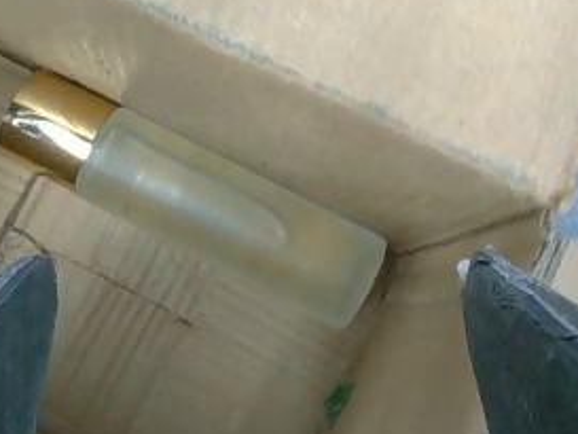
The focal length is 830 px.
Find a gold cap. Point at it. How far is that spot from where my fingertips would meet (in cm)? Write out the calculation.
Where the fingertips would meet: at (256, 278), depth: about 14.9 cm
Gold cap: at (53, 121), depth: about 33.3 cm
Forward = object depth - fingertip depth = 33.3 - 14.9 = 18.4 cm
Right of the fingertips: about -8.4 cm
Down from the fingertips: about -4.0 cm
Distance = sqrt(forward^2 + right^2 + down^2) = sqrt(18.4^2 + (-8.4)^2 + (-4.0)^2) = 20.6 cm
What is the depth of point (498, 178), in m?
0.223
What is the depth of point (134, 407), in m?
0.366
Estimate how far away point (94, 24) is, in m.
0.246
